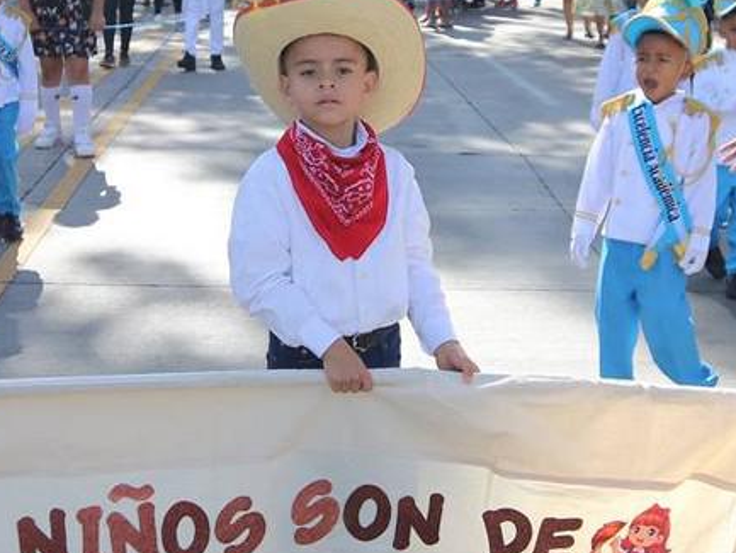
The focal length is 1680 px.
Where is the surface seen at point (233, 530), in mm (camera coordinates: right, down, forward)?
(-289, 544, 3601)

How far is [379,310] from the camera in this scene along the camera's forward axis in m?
3.92

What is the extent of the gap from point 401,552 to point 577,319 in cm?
375

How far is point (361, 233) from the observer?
384 centimetres

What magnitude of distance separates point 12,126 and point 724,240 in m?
3.68

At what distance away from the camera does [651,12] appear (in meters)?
5.36

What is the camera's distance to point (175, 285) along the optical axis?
304 inches

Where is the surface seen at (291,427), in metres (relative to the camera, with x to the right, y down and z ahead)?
(-0.16, 0.32, 3.58)

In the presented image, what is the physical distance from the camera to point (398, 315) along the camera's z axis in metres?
3.99

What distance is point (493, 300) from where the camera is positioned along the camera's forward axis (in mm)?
7620

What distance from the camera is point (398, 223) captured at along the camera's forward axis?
3.95m

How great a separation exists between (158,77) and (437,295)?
12.0 metres

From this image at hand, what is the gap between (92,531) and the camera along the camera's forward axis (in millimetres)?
3498

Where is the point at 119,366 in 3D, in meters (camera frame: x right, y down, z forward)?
(-0.94, 0.34, 6.33)

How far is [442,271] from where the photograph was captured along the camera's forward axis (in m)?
8.14
